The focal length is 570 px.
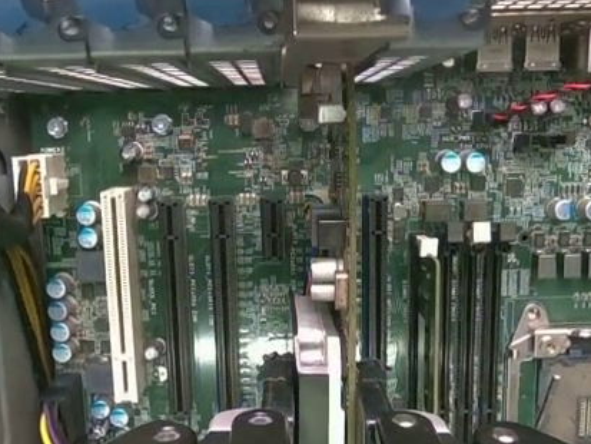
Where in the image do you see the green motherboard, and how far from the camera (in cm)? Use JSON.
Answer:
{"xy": [518, 135], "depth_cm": 22.3}

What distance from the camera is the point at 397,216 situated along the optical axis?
230 millimetres

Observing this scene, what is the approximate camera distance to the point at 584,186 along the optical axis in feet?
0.76

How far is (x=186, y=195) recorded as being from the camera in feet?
0.75

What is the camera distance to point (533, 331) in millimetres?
240

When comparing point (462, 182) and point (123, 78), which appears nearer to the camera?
point (123, 78)

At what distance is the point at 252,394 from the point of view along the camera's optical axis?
242 mm

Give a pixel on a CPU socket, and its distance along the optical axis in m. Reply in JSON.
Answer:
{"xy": [590, 380], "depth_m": 0.242}

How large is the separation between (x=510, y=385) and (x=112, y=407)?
168 millimetres

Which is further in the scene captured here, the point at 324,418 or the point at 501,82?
the point at 501,82

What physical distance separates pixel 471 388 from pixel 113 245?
159mm

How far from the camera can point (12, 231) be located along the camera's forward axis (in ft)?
0.56

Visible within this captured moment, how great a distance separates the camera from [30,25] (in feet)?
0.35

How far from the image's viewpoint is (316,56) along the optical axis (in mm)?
128

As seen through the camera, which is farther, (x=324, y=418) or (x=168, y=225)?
(x=168, y=225)

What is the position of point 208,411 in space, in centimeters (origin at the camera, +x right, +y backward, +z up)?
(-3.7, -24.2, -8.1)

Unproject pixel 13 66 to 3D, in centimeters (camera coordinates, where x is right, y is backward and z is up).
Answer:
(-6.3, -12.3, 3.5)

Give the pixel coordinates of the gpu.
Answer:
[321,371]

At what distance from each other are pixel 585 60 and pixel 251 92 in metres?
0.12

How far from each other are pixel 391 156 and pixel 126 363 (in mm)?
135
